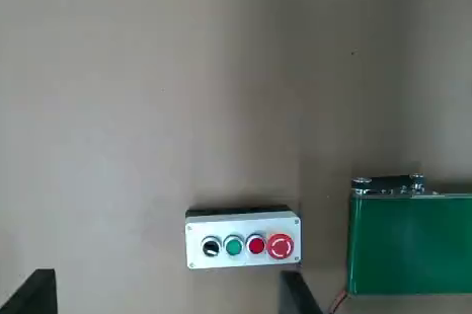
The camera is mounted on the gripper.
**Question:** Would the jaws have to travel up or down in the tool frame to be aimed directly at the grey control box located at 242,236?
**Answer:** down

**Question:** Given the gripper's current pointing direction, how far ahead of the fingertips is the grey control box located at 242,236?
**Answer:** approximately 41.0 cm

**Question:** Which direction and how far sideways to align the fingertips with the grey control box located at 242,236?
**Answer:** right: 7.7 cm

